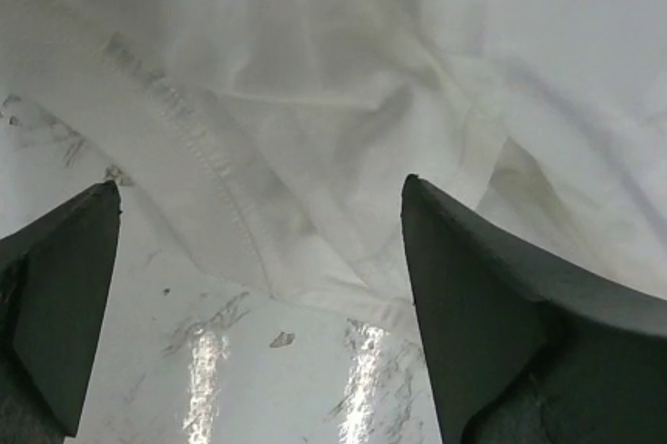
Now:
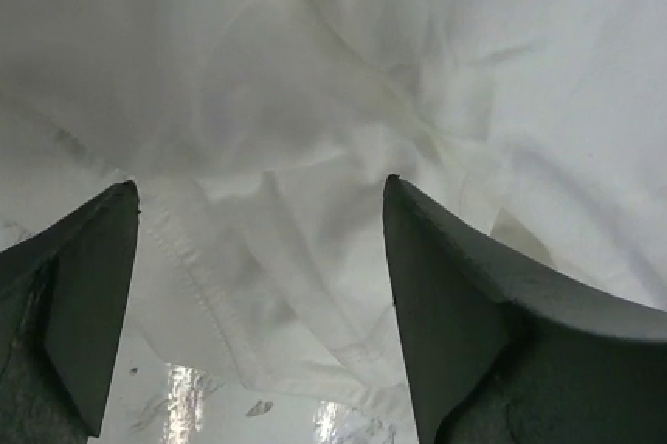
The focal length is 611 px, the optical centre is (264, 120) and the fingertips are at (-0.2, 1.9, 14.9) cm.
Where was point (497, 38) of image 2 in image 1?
out of view
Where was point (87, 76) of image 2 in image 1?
out of view
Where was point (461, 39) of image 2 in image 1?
out of view
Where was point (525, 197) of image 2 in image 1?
[520, 114]
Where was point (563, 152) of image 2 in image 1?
[554, 74]
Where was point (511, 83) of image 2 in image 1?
[501, 4]
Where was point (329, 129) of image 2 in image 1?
[338, 54]
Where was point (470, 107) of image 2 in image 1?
[466, 26]
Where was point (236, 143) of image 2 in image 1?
[259, 66]
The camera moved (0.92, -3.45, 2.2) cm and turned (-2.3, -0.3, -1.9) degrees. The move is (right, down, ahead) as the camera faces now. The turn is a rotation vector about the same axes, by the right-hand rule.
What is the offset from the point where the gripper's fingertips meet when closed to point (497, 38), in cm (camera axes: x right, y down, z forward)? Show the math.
In image 1: out of view, so can't triangulate
Estimated depth ≈ 16.2 cm
Right of the camera = (x - centre x) · depth / focal length = (497 - 264) · 16.2 / 611 = 6.2 cm
Down from the camera = (y - centre y) · depth / focal length = (38 - 120) · 16.2 / 611 = -2.2 cm
Offset = (right, down, depth) - fingertips = (6.2, -2.2, 16.2) - (-0.2, 1.9, 14.9) = (6.4, -4.1, 1.3) cm
Between the fingers? no
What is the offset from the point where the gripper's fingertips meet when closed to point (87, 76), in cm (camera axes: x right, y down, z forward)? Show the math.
In image 1: out of view, so can't triangulate
Estimated depth ≈ 16.3 cm
Right of the camera = (x - centre x) · depth / focal length = (87 - 264) · 16.3 / 611 = -4.7 cm
Down from the camera = (y - centre y) · depth / focal length = (76 - 120) · 16.3 / 611 = -1.2 cm
Offset = (right, down, depth) - fingertips = (-4.7, -1.2, 16.3) - (-0.2, 1.9, 14.9) = (-4.5, -3.1, 1.4) cm
Between the fingers? no
